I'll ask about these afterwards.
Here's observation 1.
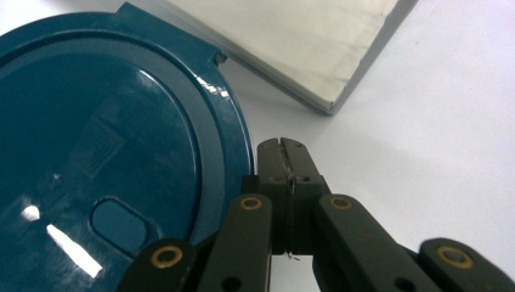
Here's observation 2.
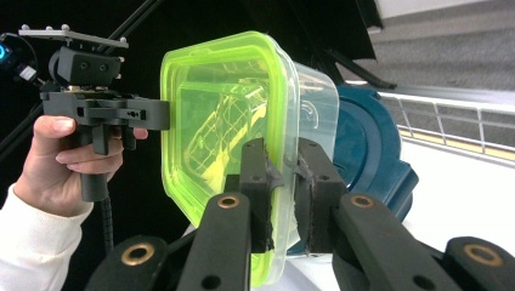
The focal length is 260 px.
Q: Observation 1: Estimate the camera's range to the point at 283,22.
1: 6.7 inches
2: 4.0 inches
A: 1: 6.7 inches
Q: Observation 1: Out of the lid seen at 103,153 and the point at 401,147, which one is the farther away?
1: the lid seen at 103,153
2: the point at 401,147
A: 2: the point at 401,147
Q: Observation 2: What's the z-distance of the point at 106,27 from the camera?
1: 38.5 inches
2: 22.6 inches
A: 1: 38.5 inches
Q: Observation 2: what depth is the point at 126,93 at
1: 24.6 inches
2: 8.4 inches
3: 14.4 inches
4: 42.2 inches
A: 4: 42.2 inches
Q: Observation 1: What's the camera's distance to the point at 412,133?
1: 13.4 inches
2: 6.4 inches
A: 2: 6.4 inches
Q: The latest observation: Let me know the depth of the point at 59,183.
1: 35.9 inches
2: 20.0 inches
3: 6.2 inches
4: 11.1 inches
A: 4: 11.1 inches
